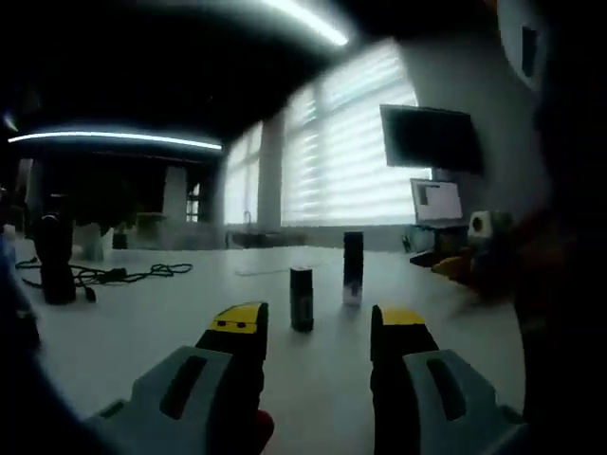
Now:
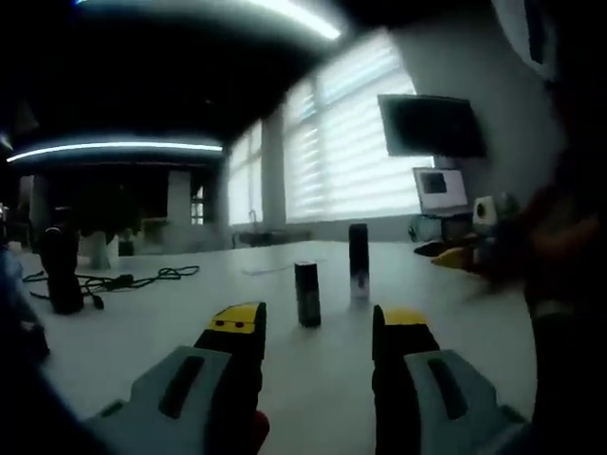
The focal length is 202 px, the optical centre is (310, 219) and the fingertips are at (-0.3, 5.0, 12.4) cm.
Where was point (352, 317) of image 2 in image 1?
[344, 323]
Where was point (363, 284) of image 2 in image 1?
[356, 292]
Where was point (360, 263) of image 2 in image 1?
[354, 271]
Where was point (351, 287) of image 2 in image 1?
[344, 294]
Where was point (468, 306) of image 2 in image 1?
[460, 317]
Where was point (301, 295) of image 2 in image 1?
[295, 300]
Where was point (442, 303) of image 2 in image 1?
[435, 313]
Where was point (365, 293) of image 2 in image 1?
[358, 301]
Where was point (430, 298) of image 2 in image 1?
[422, 307]
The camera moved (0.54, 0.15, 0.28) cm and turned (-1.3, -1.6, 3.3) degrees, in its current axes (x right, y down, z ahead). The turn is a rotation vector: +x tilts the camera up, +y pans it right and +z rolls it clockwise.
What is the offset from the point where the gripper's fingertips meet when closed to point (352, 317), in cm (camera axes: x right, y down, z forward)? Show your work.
Same point in image 1: (344, 323)
Lens distortion: small
With the camera's turn undone = (344, 323) rotated by (1.3, 1.6, -3.3) degrees = (355, 316)
Shift in x = 355 - 352 = 3 px, too small to triangulate
Depth ≈ 24.5 cm
Right of the camera ≈ 5.6 cm
Down from the camera ≈ 13.2 cm
Offset = (right, down, depth) - fingertips = (5.6, 13.2, 24.5) - (-0.3, 5.0, 12.4) = (5.9, 8.2, 12.1) cm
Between the fingers? no
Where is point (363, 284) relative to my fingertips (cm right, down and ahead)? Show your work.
Same point in image 1: (356, 292)
Lens distortion: small
With the camera's turn undone = (356, 292) rotated by (1.3, 1.6, -3.3) degrees = (366, 284)
Shift in x = 366 - 363 = 3 px, too small to triangulate
Depth ≈ 29.6 cm
Right of the camera ≈ 8.3 cm
Down from the camera ≈ 10.3 cm
Offset = (right, down, depth) - fingertips = (8.3, 10.3, 29.6) - (-0.3, 5.0, 12.4) = (8.6, 5.3, 17.2) cm
Between the fingers? no
